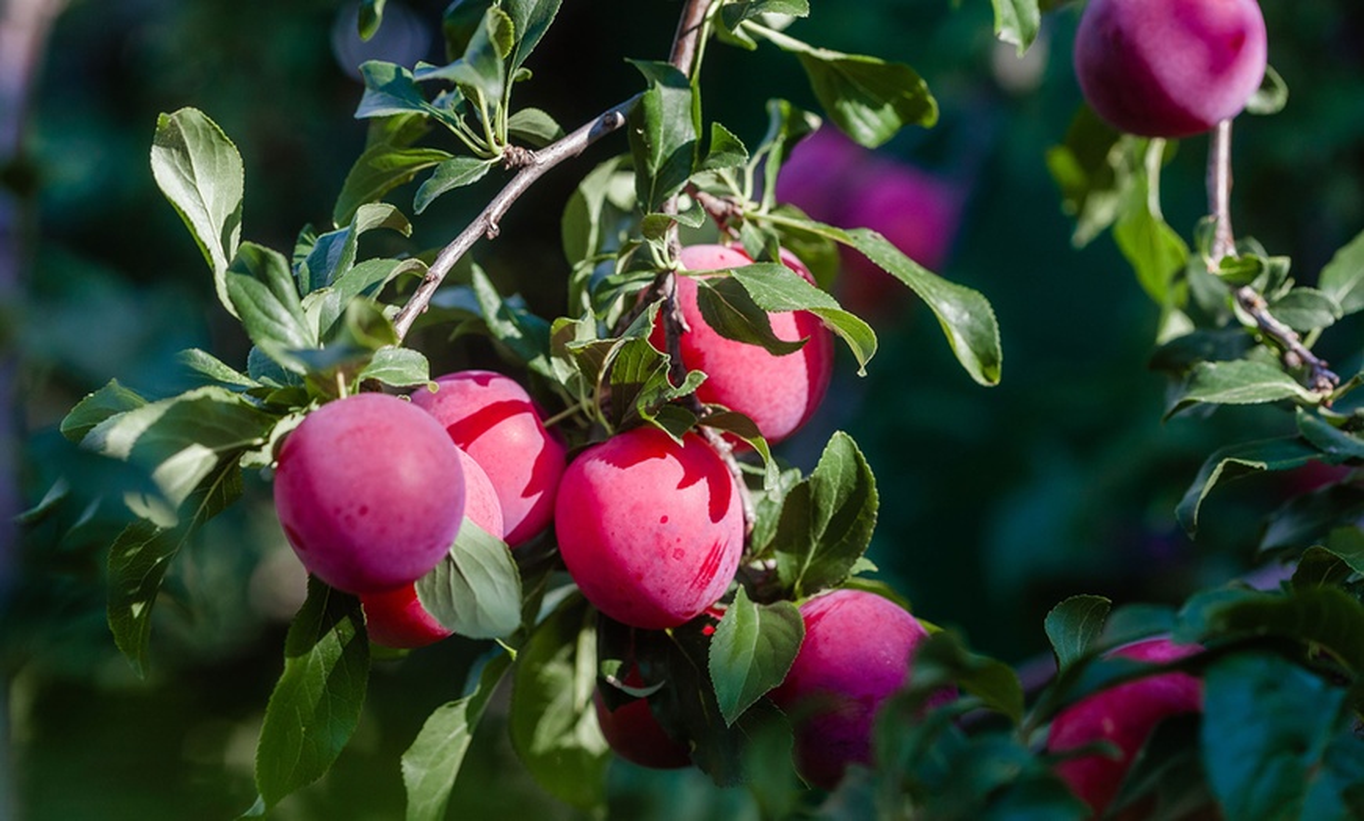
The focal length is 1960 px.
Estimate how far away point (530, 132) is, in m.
0.469
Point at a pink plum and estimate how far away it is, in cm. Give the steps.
Location: (649, 527)
Opposite edges: (624, 433), (676, 625)
Apparent size = sqrt((676 - 624)^2 + (625 - 433)^2) = 199 px
Physical size ≈ 4.5 cm
Depth = focal length * physical size / apparent size = 1960 * 4.5 / 199 = 44.3 cm
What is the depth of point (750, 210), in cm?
49.7
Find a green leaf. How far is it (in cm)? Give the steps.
Location: (314, 693)
Opposite edges: (273, 806), (344, 594)
Apparent size = sqrt((344 - 273)^2 + (806 - 594)^2) = 224 px
Physical size ≈ 4.9 cm
Depth = focal length * physical size / apparent size = 1960 * 4.9 / 224 = 42.9 cm
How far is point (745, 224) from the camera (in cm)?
49.2
